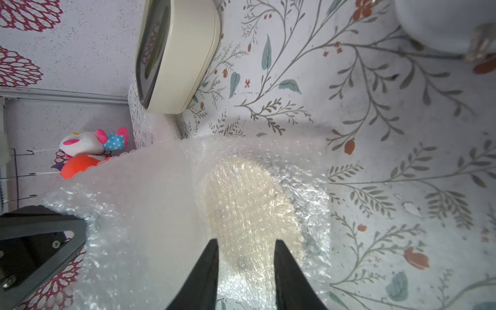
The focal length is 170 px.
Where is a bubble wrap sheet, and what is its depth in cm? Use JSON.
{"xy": [240, 191], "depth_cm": 20.5}
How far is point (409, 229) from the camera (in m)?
0.12
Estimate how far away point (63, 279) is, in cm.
58.3
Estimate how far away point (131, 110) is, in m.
0.73
